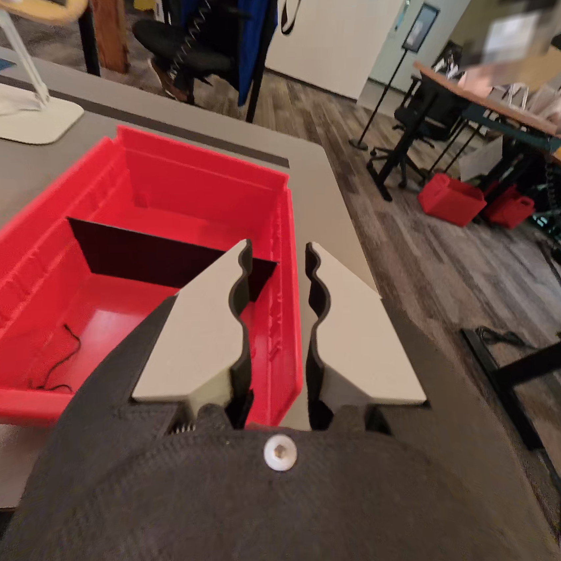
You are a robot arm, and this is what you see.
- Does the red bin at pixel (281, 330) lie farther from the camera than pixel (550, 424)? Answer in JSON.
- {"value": false}
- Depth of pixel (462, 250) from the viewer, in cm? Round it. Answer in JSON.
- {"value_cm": 214}
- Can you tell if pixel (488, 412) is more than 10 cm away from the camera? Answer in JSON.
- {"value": false}
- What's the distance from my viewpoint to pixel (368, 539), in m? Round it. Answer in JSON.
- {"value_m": 0.04}
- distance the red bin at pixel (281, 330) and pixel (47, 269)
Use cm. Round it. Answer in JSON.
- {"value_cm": 20}
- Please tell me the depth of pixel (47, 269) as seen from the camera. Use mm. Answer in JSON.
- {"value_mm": 220}
